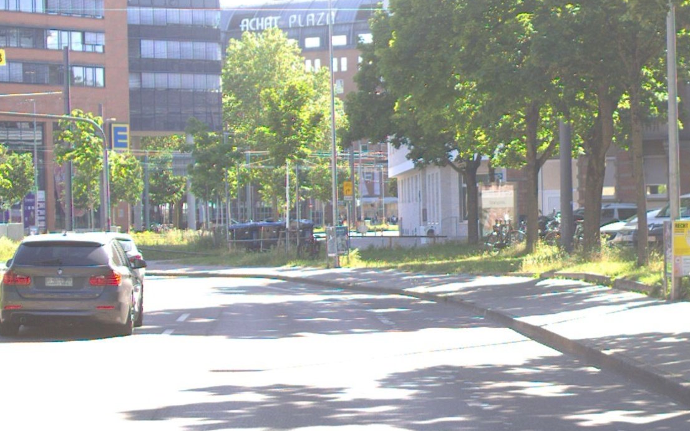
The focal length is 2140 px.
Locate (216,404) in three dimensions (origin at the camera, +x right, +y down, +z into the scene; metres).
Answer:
(-1.12, 1.63, 18.63)

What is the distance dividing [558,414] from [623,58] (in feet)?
87.0

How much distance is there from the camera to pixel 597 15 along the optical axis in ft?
130

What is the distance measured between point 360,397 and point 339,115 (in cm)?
5357

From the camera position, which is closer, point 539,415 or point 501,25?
point 539,415

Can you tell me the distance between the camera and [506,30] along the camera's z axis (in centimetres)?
4623

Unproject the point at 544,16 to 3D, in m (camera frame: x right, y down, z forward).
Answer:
(3.96, -3.93, 42.42)

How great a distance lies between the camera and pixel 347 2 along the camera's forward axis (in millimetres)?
64561

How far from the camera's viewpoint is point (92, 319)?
27945mm

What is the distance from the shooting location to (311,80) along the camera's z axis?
72.6 meters

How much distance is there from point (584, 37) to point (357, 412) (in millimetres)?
23254

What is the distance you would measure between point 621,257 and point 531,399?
31.2m

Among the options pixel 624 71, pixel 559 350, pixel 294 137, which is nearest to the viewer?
pixel 559 350

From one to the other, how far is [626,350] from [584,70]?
17567 millimetres

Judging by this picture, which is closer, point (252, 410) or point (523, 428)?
point (523, 428)

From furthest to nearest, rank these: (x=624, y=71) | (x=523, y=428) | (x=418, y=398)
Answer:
(x=624, y=71)
(x=418, y=398)
(x=523, y=428)

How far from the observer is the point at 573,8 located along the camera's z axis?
40.1 metres

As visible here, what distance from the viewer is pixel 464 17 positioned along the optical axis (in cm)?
4655

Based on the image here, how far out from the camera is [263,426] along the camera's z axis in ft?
54.0

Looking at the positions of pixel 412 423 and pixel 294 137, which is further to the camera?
pixel 294 137

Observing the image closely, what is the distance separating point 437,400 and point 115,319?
1007 centimetres

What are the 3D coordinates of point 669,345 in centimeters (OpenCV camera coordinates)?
(365, 145, 2395)

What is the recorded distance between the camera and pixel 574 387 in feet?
67.4
